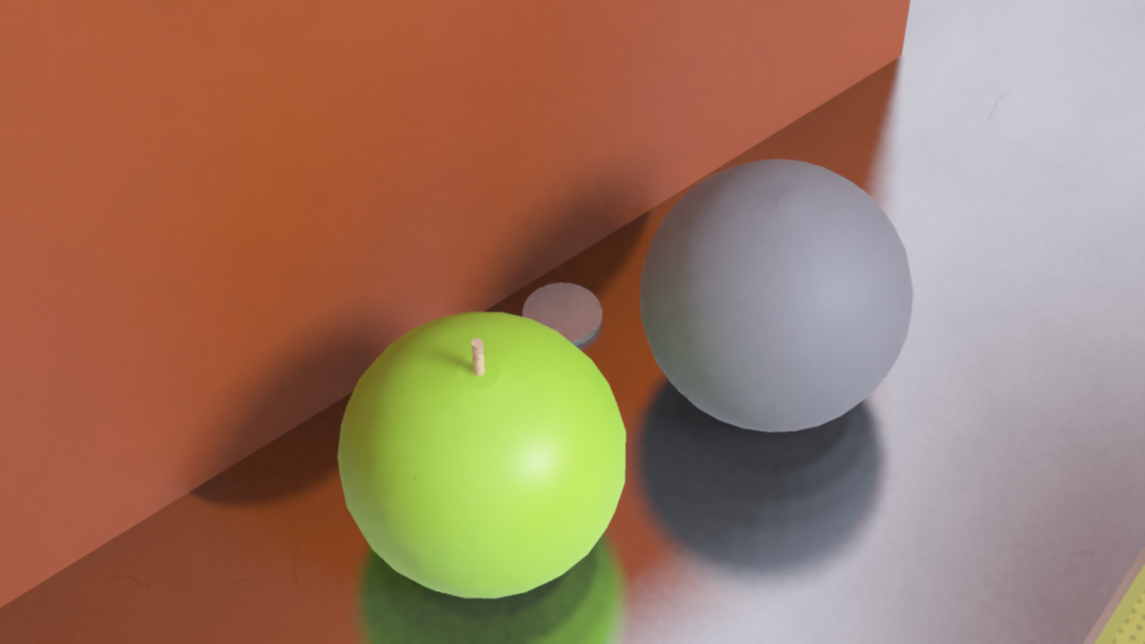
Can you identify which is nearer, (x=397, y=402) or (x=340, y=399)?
(x=397, y=402)

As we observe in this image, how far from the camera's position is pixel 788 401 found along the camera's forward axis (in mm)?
528

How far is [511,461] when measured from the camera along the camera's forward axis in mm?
490

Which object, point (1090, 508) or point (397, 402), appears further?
point (1090, 508)

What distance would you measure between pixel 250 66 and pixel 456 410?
0.285ft

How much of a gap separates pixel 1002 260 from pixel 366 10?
204 mm

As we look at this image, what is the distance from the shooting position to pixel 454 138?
535 millimetres

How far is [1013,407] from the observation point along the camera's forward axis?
22.43 inches

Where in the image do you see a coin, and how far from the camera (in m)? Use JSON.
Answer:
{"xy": [565, 310], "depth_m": 0.588}

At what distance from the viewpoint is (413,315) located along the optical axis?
0.570 metres

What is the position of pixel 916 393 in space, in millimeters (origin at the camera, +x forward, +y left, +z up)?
(573, -88, -18)

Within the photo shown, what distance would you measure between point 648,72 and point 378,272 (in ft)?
0.287

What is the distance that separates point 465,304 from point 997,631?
0.522 ft

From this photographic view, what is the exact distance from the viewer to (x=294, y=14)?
1.545 feet

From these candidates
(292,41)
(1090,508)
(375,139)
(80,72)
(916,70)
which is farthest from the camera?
(916,70)

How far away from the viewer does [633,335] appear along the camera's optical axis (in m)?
0.585

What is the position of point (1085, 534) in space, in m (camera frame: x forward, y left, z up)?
(0.545, -0.125, -0.052)

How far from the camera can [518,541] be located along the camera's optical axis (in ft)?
1.624
